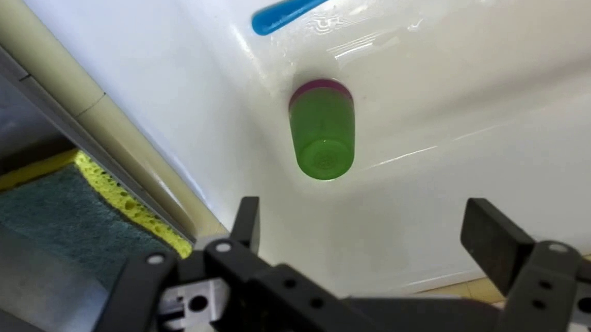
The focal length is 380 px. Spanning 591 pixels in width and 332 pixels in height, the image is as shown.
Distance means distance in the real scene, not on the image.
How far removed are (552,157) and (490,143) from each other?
72 mm

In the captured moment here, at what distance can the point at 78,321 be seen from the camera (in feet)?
0.816

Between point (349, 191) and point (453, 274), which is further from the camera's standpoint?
point (349, 191)

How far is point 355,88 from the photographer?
42.2 centimetres

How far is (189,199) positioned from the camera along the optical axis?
12.82 inches

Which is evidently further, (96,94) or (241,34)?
(241,34)

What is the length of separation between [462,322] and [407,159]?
0.408 m

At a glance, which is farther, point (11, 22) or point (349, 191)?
point (349, 191)

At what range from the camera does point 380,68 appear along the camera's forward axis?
408 millimetres

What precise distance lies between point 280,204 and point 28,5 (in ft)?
0.970

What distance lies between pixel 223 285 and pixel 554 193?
0.467 m

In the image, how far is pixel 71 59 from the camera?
0.245m

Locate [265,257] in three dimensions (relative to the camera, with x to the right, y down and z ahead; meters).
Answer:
(-0.031, 0.093, 0.380)

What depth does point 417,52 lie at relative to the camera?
39.7 cm

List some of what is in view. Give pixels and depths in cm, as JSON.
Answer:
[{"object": "yellow sponge", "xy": [73, 210], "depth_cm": 21.6}]

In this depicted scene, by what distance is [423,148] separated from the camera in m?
0.471

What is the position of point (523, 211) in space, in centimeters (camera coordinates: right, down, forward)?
(26.8, 5.3, 45.1)

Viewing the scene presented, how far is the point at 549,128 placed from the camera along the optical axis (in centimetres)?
45.5
